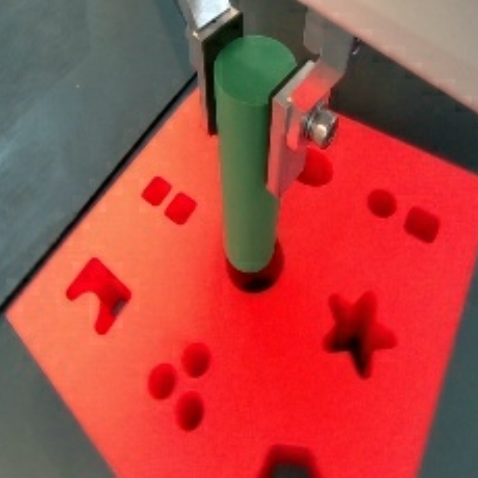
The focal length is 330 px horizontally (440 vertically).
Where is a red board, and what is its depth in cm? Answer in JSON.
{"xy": [337, 368], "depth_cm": 16.3}
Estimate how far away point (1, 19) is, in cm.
29.1
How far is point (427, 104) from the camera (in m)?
0.264
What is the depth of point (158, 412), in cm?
16.4
